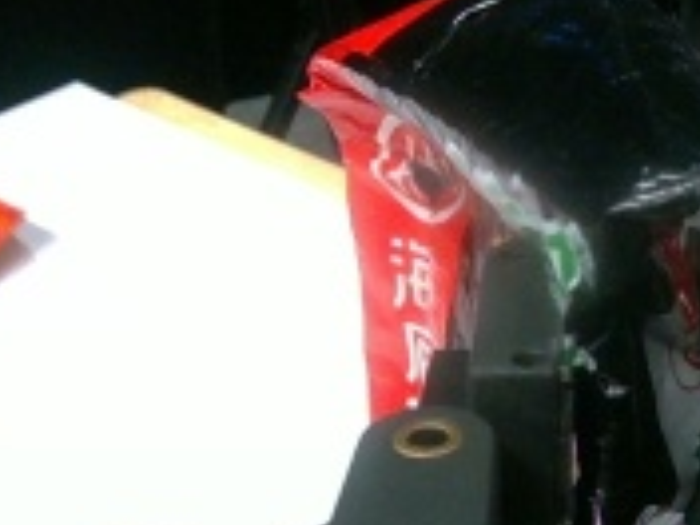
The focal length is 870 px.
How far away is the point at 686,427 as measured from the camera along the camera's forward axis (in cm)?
8.4

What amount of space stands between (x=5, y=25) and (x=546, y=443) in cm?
147.9

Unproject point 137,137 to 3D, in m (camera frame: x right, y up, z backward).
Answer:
(-0.151, 0.092, -0.685)

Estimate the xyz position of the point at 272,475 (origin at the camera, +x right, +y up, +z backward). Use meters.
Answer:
(-0.032, -0.094, -0.396)

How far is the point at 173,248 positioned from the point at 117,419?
14.0cm

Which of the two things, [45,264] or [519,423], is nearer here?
[519,423]

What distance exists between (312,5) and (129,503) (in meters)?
1.41

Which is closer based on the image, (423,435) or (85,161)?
(423,435)

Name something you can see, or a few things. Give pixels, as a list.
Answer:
- crumpled packet (530, 129)

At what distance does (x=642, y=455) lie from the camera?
8.4 cm

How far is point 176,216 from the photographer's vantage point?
1.917 ft

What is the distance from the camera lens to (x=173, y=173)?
0.63m

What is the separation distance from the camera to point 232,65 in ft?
5.63

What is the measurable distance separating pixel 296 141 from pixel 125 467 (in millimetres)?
1525

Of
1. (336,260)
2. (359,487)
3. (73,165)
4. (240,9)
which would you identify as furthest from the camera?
(240,9)

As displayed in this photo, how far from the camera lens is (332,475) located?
389mm

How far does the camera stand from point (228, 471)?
403 mm

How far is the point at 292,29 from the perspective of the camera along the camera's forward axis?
176.8cm
